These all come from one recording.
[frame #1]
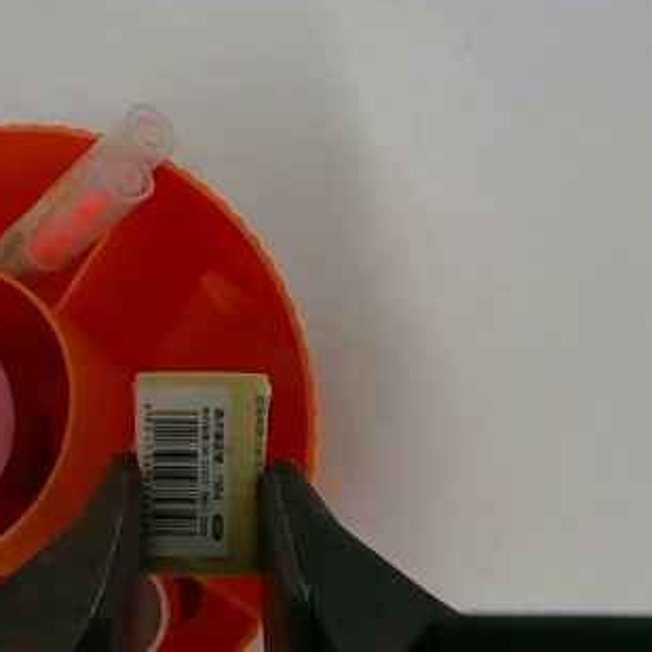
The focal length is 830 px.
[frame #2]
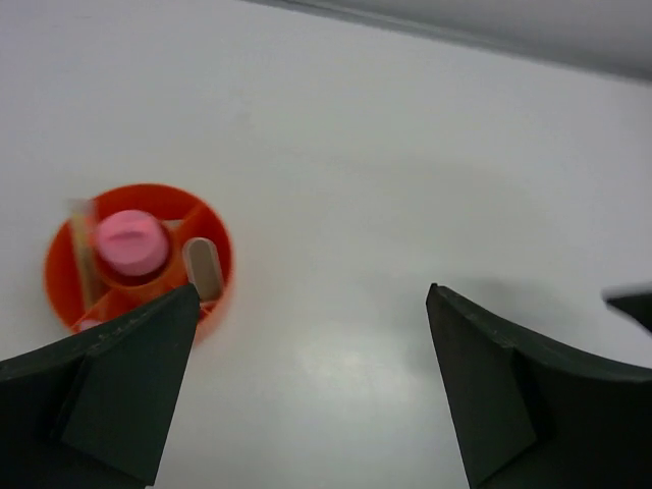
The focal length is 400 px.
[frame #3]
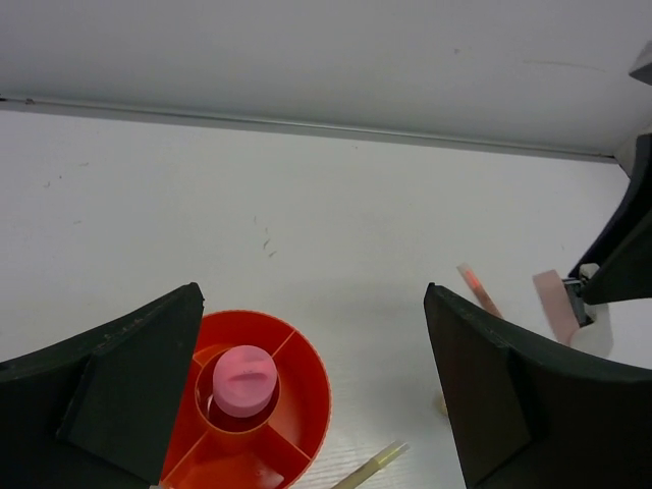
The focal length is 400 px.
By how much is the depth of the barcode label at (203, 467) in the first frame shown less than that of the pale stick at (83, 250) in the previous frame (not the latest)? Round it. 8 inches.
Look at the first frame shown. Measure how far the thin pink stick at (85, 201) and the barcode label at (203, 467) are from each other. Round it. 3 inches.
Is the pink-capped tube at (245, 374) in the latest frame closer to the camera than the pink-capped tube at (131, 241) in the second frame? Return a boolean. True
